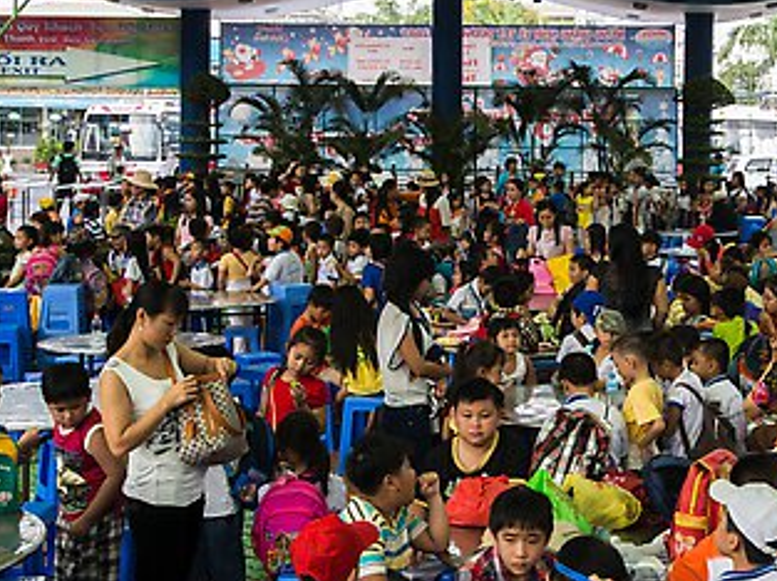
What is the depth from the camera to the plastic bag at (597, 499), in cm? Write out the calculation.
Edges: (561, 485), (642, 513)
Real span across the view ≈ 31.7 cm
Span in the image = √((642 − 561)² + (513 − 485)²) = 86 px
Focal length ≈ 1570 px
Distance from the camera = focal length × real span ÷ span in the image = 1570 × 31.7 ÷ 86 = 578.7 cm
